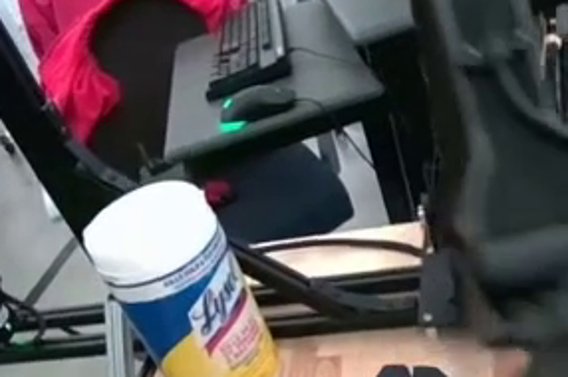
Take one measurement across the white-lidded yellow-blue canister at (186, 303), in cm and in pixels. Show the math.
Physical size ≈ 10.2 cm
Edge pixels: (137, 332), (240, 272)
Size in the image = √((240 − 137)² + (332 − 272)²) = 119 px
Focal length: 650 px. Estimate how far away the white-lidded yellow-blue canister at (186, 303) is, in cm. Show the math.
Distance from the camera = focal length × physical size / size in the image = 650 × 10.2 / 119 = 55.7 cm
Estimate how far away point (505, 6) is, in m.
0.288
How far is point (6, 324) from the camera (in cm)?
79.4
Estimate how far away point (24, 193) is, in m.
3.335
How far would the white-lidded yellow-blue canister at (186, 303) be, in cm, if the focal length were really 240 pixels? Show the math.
Distance from the camera = focal length × physical size / size in the image = 240 × 10.2 / 119 = 20.6 cm
